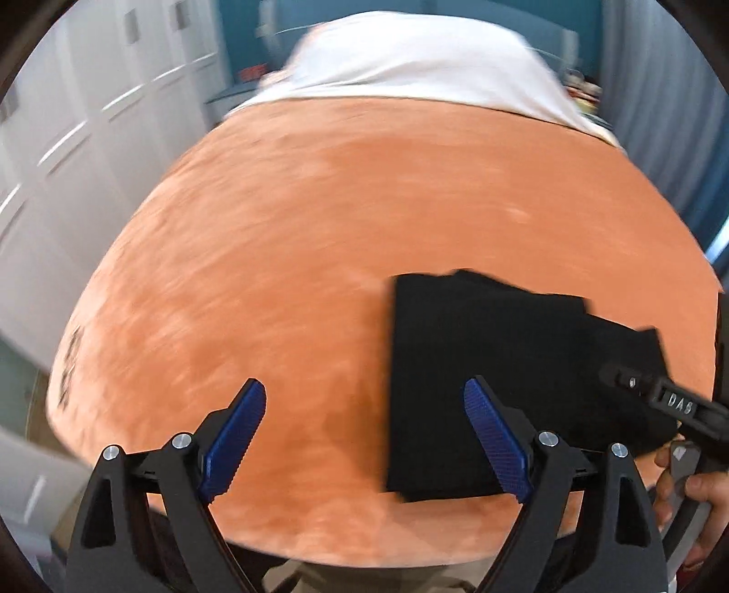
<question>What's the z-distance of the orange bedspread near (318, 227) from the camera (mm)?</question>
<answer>373mm, roughly.</answer>
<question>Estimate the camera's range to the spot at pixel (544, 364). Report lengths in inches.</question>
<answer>9.0in, roughly.</answer>
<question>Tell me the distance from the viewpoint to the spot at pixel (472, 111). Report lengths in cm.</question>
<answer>It's about 72.6cm away.</answer>
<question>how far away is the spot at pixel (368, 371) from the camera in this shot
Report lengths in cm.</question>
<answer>25.6cm.</answer>
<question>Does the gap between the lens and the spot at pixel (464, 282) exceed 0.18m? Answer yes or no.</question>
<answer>Yes</answer>
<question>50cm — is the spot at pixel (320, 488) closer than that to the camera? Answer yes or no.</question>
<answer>Yes</answer>
